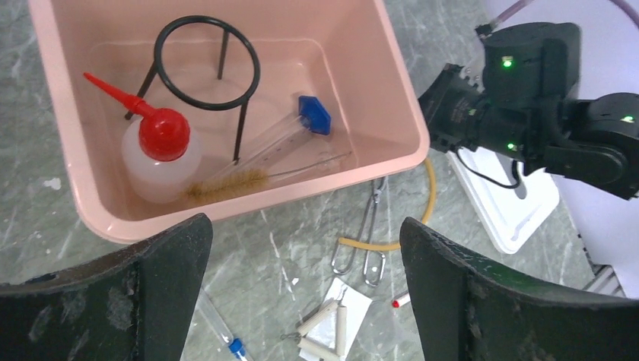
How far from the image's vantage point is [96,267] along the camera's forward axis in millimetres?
85

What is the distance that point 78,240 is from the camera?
0.984ft

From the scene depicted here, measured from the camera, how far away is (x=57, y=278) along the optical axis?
75 millimetres

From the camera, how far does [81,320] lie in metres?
0.067

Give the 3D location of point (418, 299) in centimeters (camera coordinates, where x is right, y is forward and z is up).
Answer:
(3.7, 12.0, -4.4)

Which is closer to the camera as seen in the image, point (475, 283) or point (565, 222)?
point (475, 283)

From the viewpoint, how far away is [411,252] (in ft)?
0.424

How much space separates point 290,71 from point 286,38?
0.156 feet

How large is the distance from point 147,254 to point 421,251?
0.293 ft

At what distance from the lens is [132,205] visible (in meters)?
0.302

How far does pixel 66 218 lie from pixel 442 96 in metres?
0.410

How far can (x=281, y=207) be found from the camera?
1.294ft

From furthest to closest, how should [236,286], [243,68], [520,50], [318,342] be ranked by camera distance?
1. [243,68]
2. [318,342]
3. [236,286]
4. [520,50]

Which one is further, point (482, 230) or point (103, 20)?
point (482, 230)

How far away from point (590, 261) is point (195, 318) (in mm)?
783

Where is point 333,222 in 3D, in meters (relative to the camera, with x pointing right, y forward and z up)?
(0.018, 0.420, -0.053)

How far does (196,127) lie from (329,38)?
7.51 inches

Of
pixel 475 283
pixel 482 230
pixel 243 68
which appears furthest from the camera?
pixel 482 230

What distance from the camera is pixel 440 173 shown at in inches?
20.56

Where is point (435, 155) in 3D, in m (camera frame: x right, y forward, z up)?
(0.186, 0.525, 0.040)

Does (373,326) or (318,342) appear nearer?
(318,342)

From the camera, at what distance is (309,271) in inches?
15.42

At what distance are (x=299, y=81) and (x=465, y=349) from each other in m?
0.401
